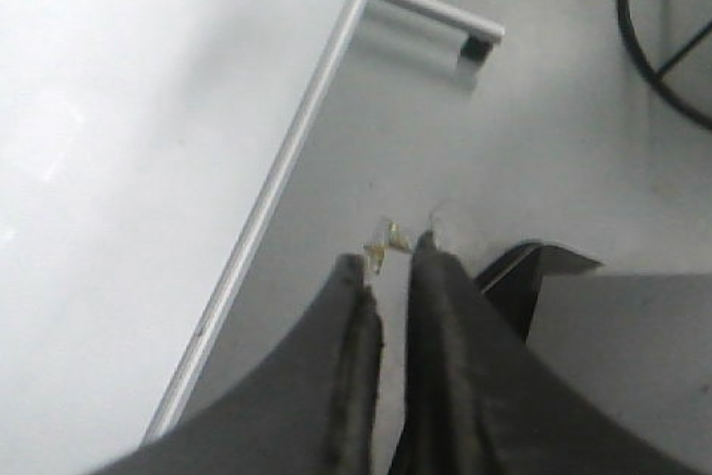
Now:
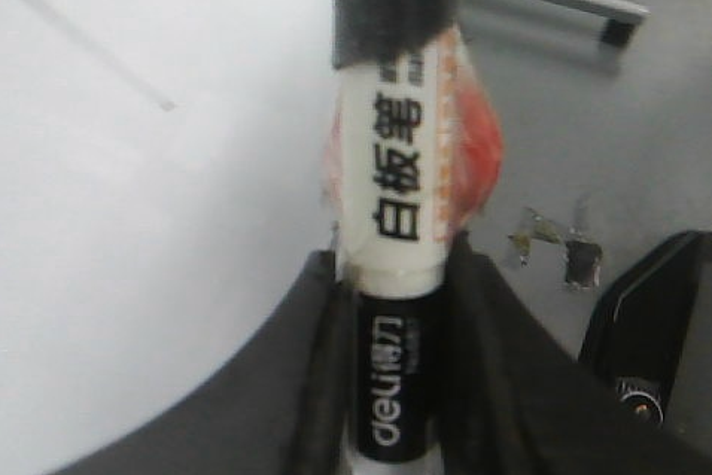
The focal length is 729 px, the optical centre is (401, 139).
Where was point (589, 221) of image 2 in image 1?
[440, 230]
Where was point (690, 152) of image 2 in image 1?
[534, 167]
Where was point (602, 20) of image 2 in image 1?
[464, 36]
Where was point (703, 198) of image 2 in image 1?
[543, 211]
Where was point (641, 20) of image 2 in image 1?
[497, 39]
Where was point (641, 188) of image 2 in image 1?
[489, 198]
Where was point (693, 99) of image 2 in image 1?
[540, 116]
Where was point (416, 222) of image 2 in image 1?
moved
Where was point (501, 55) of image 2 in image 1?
[365, 60]
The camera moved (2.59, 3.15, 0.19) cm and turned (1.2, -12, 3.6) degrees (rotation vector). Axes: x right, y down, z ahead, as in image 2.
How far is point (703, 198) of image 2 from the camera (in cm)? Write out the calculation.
Same point in image 1: (543, 211)
Lens distortion: small
Corrected for the turn = (543, 211) rotated by (-1.2, 12, -3.6) degrees = (716, 217)
Parallax in y = 217 - 198 = 19 px
Pixels from centre = 217 - 139 = 78 px
Depth = (focal length * move down - pixels from centre * move ahead) / parallax = (729 * 3.15 - 78 * 0.19) / 19 = (2296.35 - 14.82) / 19 = 2281.53 / 19 = 120.1 cm
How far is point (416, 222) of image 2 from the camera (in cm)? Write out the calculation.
Same point in image 1: it moved, so can't triangulate
Depth ~ 10.6 cm
